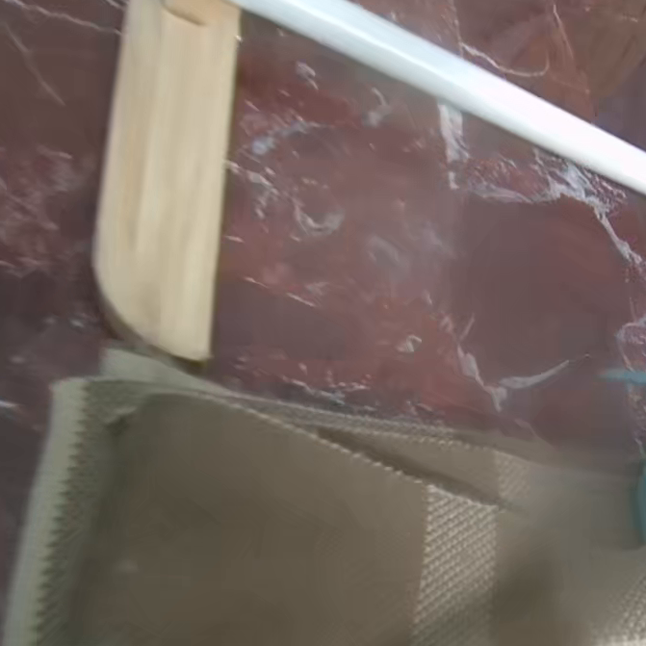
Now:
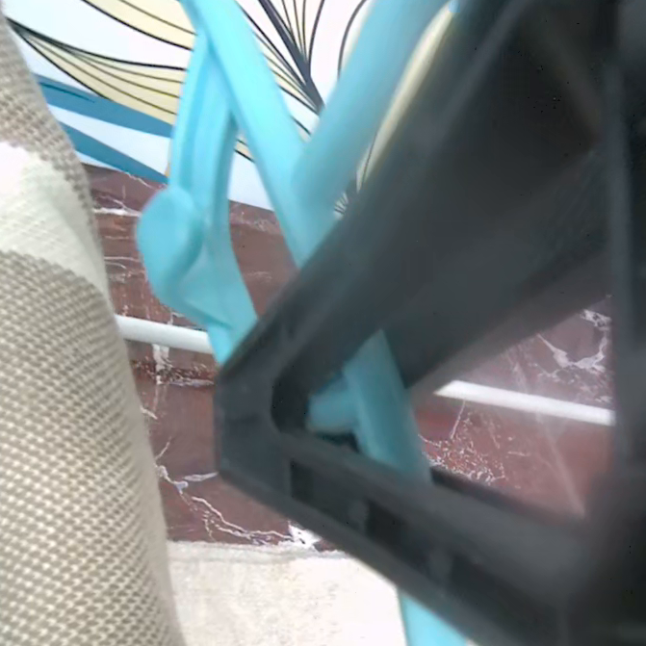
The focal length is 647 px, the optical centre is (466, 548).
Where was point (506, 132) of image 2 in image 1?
out of view
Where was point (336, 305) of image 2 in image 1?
moved
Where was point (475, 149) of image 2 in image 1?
out of view
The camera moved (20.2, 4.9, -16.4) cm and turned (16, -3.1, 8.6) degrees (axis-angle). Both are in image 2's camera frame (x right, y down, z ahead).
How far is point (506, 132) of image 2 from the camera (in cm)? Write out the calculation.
Match in image 1: out of view, so can't triangulate
Depth ≈ 5.5 cm
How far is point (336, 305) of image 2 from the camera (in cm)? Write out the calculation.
Match in image 1: it moved, so can't triangulate
Depth ≈ 7.2 cm
